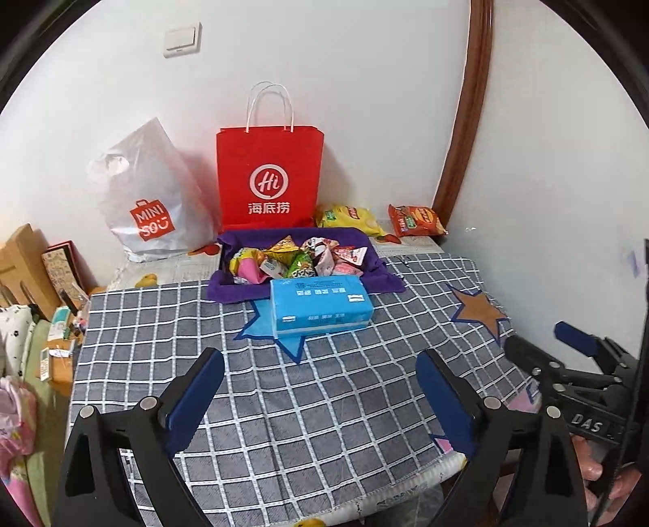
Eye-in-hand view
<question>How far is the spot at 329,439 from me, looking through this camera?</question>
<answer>Seen from the camera, the spot at 329,439 lies at a depth of 27.2 centimeters.</answer>
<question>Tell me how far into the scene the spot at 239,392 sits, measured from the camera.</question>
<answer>The photo places the spot at 239,392 at a depth of 30.5 centimeters.</answer>
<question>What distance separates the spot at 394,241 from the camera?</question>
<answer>The spot at 394,241 sits 67.4 centimeters from the camera.</answer>
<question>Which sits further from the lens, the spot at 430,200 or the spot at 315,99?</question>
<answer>Of the pair the spot at 315,99 and the spot at 430,200, the one farther out is the spot at 430,200.</answer>
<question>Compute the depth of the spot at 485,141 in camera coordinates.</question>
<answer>From the lens, the spot at 485,141 is about 53.9 centimeters away.</answer>
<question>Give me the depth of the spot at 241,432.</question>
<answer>The scene depth at the spot at 241,432 is 26.1 centimeters.</answer>
